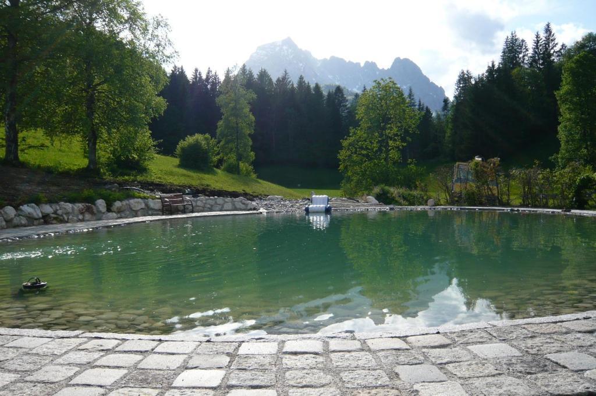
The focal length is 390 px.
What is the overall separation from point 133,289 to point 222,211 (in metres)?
15.1

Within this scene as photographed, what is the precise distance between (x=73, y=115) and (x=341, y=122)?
5423 centimetres

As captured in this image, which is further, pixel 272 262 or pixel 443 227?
pixel 443 227

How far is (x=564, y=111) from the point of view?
108 feet

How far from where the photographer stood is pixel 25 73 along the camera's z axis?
18.1 metres

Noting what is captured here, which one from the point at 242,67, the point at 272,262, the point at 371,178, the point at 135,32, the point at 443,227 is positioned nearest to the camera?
the point at 272,262

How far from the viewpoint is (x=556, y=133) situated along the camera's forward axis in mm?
49062

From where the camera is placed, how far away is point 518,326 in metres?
3.96

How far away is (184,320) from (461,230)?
10855mm

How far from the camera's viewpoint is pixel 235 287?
6516 mm

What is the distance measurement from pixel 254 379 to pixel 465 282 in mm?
4967

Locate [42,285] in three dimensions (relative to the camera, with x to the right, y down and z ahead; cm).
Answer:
(-411, 140, 632)

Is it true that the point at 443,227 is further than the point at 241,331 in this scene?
Yes

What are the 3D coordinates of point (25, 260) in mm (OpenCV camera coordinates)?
(-6006, 1381, 8695)

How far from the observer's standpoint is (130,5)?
2145cm

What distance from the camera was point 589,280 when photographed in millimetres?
6570

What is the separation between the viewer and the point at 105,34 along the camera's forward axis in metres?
21.1

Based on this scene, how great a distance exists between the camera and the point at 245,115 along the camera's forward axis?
1574 inches

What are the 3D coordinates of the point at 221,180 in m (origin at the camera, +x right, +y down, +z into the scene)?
(-5.82, -1.35, 29.95)

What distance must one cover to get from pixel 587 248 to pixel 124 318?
404 inches

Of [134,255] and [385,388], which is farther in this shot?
[134,255]

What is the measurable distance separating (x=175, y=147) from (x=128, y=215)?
38.2 meters

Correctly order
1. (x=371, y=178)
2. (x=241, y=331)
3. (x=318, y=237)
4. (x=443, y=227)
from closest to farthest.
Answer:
(x=241, y=331) → (x=318, y=237) → (x=443, y=227) → (x=371, y=178)
